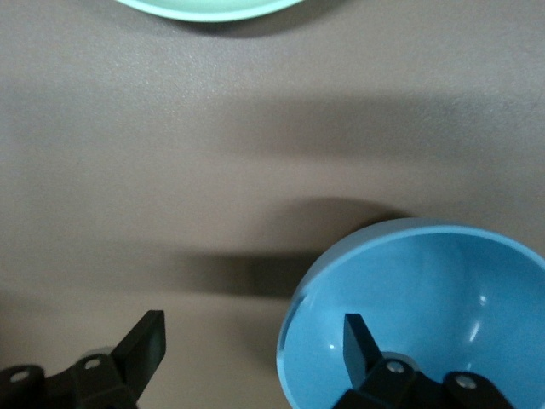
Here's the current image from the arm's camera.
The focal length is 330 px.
how far is it the blue bowl located at 451,281 to the surface at 77,193
[mm] Digits only.
Answer: 226
Am I right that the surface at 419,58 is closer to the camera than the blue bowl located at 451,281, or not? True or false?
Answer: True
Let me know how far beyond the surface at 305,289 the surface at 77,193 sits along the viewing direction. [mm] Digits only.
Answer: 48
I want to know how far the surface at 80,244 is from the surface at 223,218. [mm] Digits only.
Answer: 93
the depth at the surface at 331,164, in mm? Digits only.
Answer: 181
